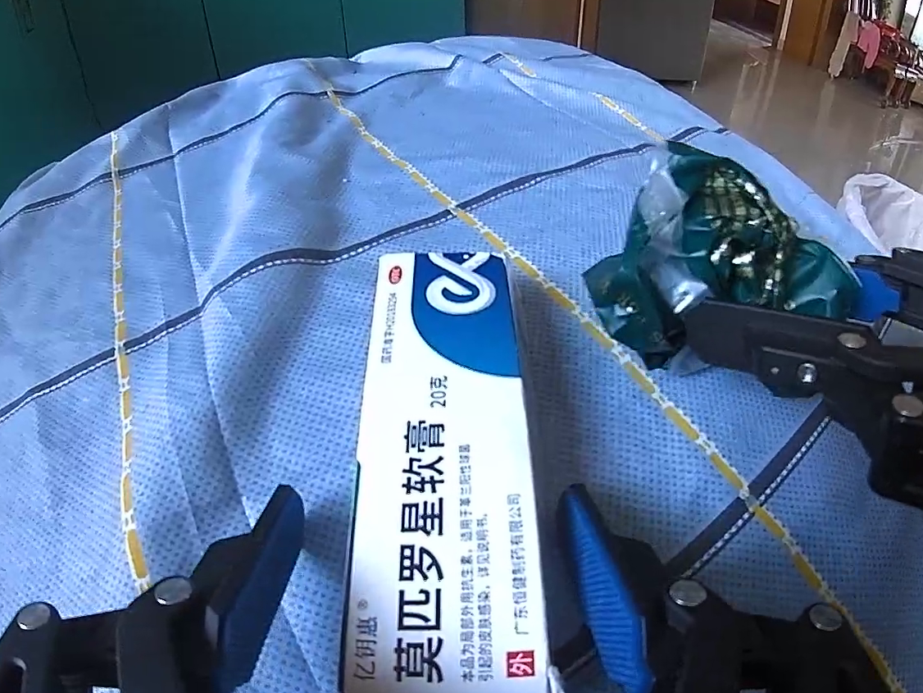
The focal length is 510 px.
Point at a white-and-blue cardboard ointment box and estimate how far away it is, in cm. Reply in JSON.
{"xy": [446, 630], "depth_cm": 8.7}
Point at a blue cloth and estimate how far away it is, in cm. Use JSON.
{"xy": [245, 208], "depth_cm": 21.1}
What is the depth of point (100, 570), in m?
0.112
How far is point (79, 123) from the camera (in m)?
1.042
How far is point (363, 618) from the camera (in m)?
0.089
